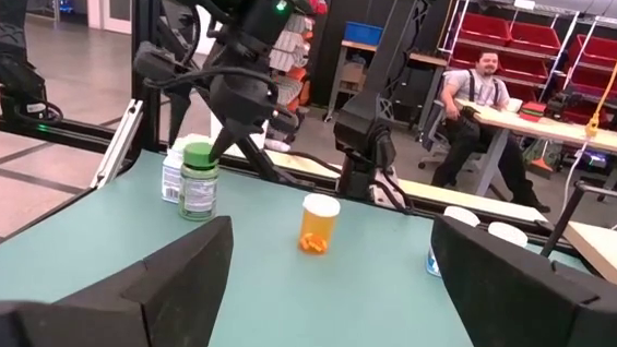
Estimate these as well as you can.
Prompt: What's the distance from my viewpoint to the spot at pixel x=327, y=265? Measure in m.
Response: About 0.428 m from the camera.

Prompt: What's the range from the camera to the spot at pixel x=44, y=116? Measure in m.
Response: Depth: 0.616 m.

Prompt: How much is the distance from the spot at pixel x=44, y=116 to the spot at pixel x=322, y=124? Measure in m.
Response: 3.047 m

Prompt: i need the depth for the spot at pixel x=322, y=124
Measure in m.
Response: Depth: 3.575 m.

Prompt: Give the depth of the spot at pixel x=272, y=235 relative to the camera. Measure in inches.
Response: It's 18.2 in away.

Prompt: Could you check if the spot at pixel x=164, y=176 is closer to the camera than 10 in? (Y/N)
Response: N

